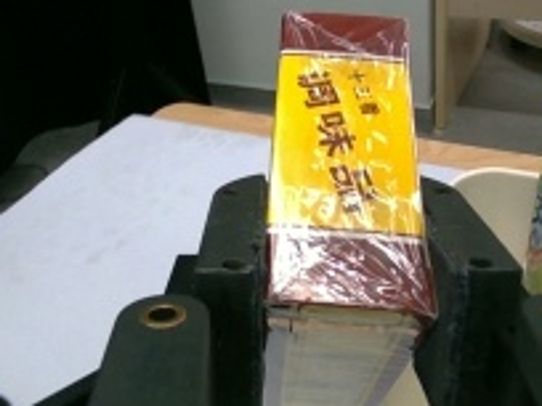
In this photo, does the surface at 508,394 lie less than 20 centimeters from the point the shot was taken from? yes
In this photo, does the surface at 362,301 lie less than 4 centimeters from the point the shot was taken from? no
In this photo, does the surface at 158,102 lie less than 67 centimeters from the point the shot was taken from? no
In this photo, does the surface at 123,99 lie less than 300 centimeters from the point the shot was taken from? yes
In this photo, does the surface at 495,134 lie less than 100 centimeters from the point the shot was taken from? no
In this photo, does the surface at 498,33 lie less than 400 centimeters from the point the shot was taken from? yes
